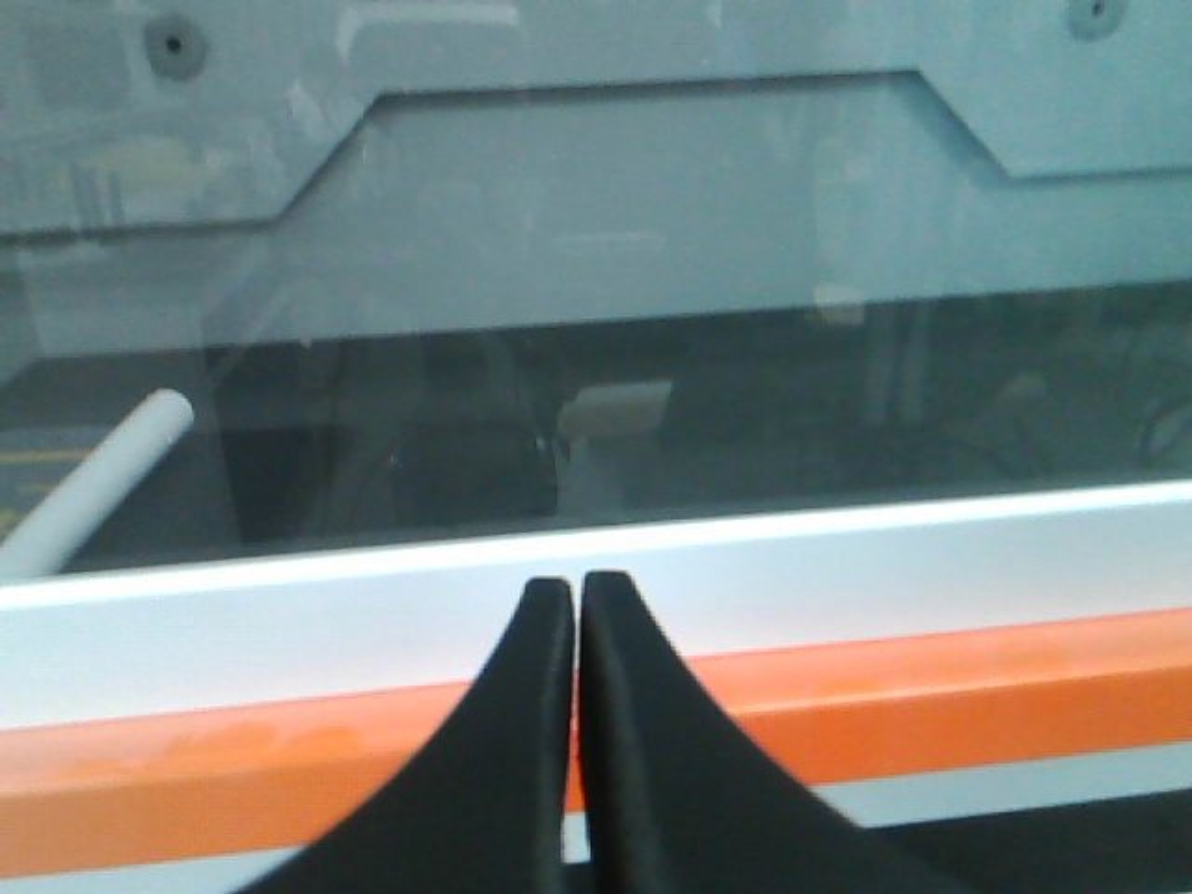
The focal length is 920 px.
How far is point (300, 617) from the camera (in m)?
0.223
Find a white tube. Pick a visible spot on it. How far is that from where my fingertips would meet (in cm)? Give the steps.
Where the fingertips would meet: at (575, 635), depth ~ 12.0 cm
White tube: at (103, 481), depth ~ 57.5 cm
Forward = object depth - fingertip depth = 57.5 - 12.0 = 45.5 cm
Right of the fingertips ~ -29.2 cm
Down from the fingertips ~ 1.7 cm
Distance = sqrt(forward**2 + right**2 + down**2) = sqrt(45.5**2 + (-29.2)**2 + 1.7**2) = 54.1 cm
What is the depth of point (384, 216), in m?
0.905
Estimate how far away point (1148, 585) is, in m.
0.247
